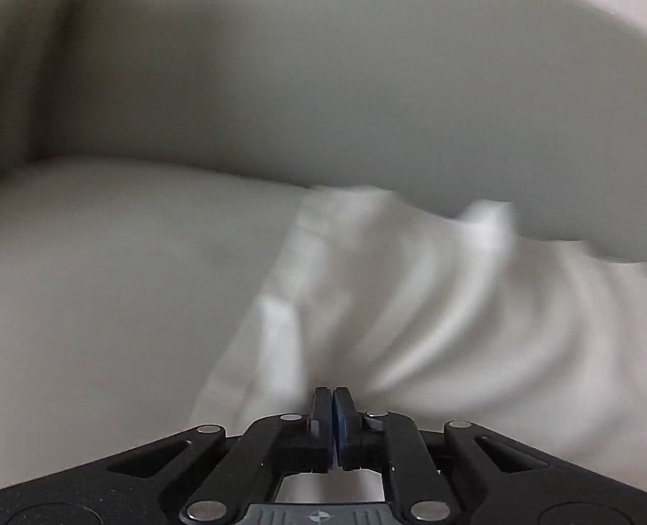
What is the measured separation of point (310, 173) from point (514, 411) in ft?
0.822

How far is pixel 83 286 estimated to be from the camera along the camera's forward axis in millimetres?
203

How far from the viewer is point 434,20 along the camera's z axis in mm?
271

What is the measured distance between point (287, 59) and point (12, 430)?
342 mm

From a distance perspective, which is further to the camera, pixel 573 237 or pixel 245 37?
pixel 245 37

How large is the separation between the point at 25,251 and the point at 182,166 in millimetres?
178

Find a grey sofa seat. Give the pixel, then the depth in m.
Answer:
(62, 280), 0.207 m

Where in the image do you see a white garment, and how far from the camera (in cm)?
[421, 306], 19.2 cm

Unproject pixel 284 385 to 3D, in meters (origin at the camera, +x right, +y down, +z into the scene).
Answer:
(-0.016, 0.050, 0.151)

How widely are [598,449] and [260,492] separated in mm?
149

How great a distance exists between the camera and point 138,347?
0.165 m

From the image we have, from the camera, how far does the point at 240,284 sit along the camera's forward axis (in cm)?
20.4

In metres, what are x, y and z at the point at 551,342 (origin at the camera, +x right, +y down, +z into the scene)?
(0.120, 0.039, 0.172)

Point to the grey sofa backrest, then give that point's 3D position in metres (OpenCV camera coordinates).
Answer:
(318, 75), at (-0.004, -0.166, 0.309)

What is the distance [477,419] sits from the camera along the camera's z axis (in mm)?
139

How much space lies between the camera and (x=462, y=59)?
27.1 cm

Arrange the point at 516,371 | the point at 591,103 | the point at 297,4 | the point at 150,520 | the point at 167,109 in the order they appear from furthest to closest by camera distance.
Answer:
the point at 167,109
the point at 297,4
the point at 591,103
the point at 516,371
the point at 150,520

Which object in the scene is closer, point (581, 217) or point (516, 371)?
point (516, 371)

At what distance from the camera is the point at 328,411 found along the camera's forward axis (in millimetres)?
111

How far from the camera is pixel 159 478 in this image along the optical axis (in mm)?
64
